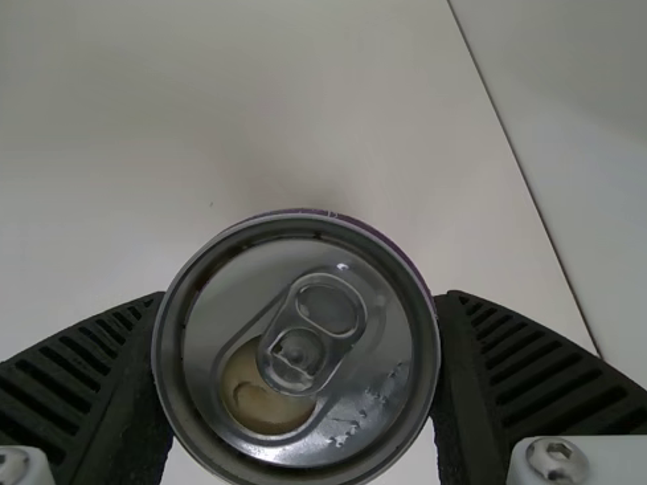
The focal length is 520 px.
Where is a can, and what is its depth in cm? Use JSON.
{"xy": [295, 355], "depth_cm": 9.4}
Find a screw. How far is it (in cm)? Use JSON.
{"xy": [565, 457], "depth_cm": 6.6}
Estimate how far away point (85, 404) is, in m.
0.084
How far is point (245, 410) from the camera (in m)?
0.096
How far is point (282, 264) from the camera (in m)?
0.097
